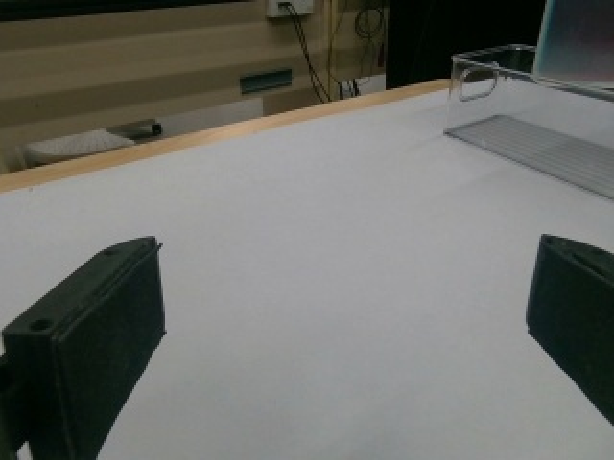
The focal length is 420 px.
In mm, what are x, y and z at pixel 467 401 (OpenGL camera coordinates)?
(66, -71, -173)

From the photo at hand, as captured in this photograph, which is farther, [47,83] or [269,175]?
[47,83]

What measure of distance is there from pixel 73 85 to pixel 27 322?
54.35 inches

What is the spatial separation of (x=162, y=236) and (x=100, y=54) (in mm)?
1169

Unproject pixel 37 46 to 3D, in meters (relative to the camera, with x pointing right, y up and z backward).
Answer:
(-0.733, 0.498, -1.108)

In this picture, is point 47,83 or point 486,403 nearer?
point 486,403

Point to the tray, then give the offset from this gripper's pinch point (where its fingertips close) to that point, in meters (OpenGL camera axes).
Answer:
[507, 91], offset (0.164, 0.127, -0.244)

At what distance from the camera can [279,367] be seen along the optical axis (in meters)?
0.189

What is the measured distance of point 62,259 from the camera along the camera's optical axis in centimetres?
25.8

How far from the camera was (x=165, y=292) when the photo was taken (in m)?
0.232

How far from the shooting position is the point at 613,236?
26.8cm

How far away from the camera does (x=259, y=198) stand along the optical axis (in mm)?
318

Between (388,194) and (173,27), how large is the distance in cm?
121.1

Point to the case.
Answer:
[603, 37]

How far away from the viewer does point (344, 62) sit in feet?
5.251

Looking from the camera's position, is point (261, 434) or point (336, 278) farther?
point (336, 278)

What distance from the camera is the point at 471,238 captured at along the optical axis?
27.0cm

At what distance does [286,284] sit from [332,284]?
0.085 ft

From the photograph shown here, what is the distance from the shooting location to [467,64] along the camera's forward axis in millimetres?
372
